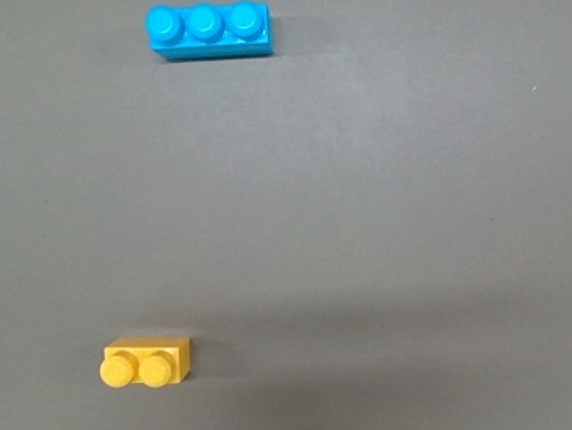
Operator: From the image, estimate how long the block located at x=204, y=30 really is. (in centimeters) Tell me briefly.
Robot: At full length, the block located at x=204, y=30 measures close to 9.4 cm.
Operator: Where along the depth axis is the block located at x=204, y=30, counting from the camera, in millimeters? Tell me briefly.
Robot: The block located at x=204, y=30 is at a depth of 466 mm.
